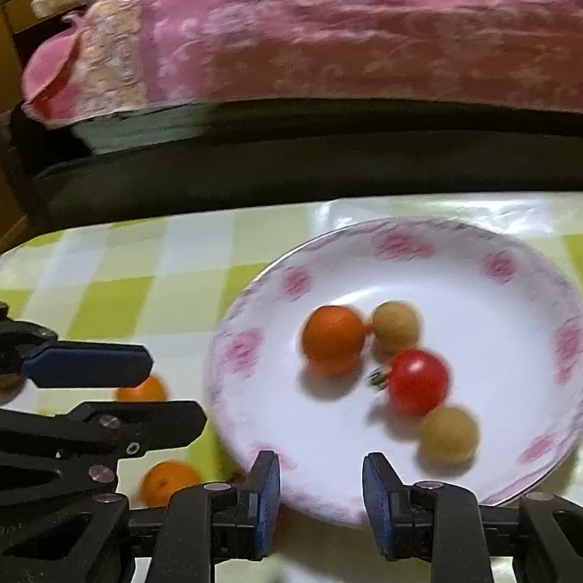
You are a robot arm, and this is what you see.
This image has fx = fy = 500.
Any idea how wide the small round orange citrus fruit @ [332, 337] is? In m, please. Tell me briefly.
Somewhere near 0.030m.
For this image, determine the depth of the small round orange citrus fruit @ [332, 337]. In m, please. Tell me briefly.
About 0.234m from the camera.
Width of the large dark tomato greater than 0.04m?
No
what's the real distance the small round orange citrus fruit @ [332, 337] to the smooth white floral-rimmed ceramic plate @ [509, 325]
In m, please. Answer in a sentence.
My estimate is 0.093m.
